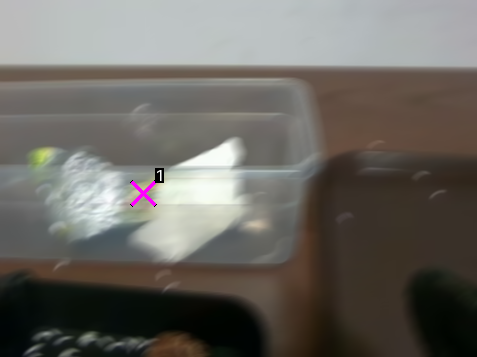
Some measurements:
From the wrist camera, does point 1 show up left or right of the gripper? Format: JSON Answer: {"result": "left"}
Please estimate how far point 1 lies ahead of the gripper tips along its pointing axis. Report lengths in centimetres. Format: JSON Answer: {"result_cm": 14.7}
